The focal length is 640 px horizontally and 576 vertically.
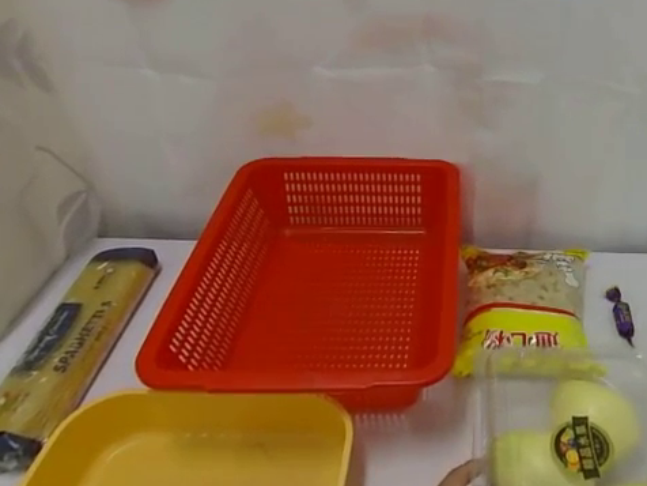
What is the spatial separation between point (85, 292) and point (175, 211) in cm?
16.8

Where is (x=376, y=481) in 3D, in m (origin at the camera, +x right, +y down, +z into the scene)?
(0.051, 0.232, 0.606)

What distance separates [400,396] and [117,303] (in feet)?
1.122

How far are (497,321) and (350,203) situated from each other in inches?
11.22

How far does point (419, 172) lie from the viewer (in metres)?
0.803

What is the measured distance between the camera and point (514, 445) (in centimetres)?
51.7

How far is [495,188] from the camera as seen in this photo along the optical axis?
788mm

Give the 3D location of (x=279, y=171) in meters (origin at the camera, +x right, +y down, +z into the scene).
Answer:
(-0.052, -0.100, 0.833)

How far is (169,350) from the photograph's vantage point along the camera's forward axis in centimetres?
64.3

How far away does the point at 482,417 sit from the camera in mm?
545

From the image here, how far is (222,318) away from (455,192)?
0.295m

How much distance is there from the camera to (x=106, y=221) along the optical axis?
981mm

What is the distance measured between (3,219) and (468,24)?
534mm

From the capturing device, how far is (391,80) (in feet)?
2.337

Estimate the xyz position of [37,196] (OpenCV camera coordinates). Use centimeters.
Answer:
(-30.6, -6.2, 81.2)

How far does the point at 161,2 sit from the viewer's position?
720mm

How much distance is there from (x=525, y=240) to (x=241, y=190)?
1.228 ft

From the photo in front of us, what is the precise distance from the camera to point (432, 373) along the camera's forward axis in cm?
55.6
